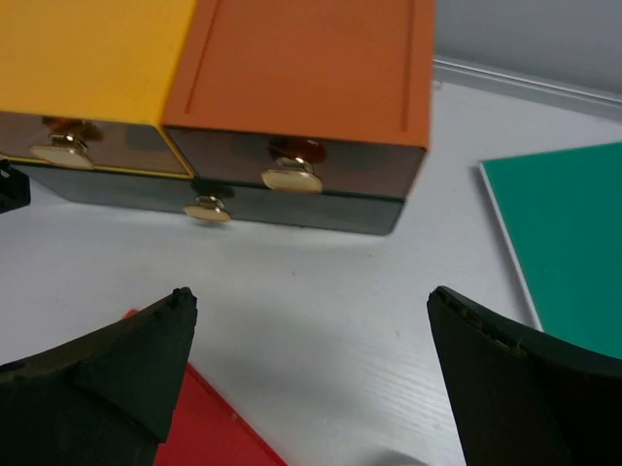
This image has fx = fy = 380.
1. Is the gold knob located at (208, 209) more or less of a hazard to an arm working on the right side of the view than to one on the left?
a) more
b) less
b
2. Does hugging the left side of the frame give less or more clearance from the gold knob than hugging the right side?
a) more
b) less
b
